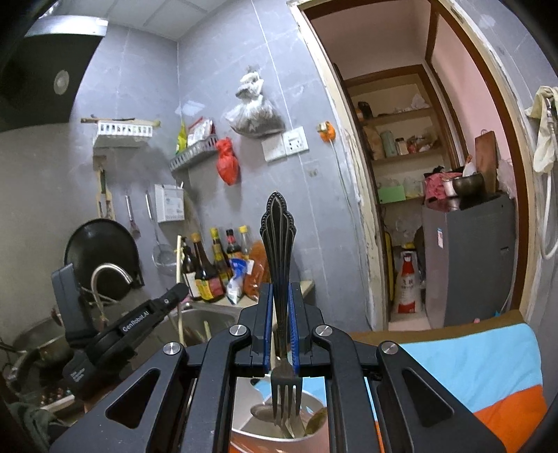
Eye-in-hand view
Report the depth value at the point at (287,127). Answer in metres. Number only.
0.710
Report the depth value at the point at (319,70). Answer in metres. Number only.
0.605
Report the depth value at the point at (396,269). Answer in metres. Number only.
1.629
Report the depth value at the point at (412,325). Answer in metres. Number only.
1.255
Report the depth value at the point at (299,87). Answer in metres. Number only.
0.651
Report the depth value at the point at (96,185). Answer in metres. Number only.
0.578
